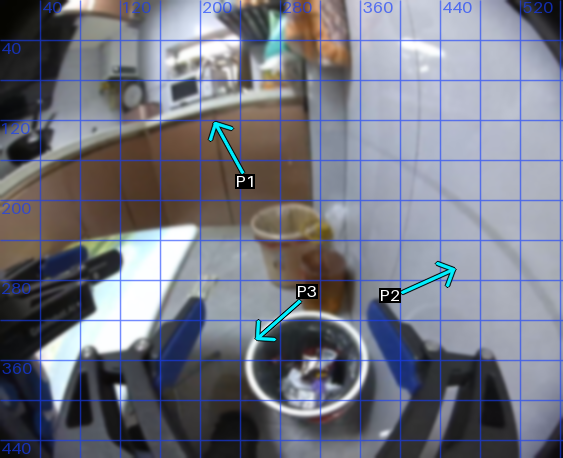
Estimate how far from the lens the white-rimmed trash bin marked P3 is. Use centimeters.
approximately 43.6 centimeters
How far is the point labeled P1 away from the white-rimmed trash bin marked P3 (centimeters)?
approximately 97.9 centimeters
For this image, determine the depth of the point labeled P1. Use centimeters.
approximately 93.1 centimeters
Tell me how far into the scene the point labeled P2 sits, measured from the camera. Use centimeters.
approximately 18.1 centimeters
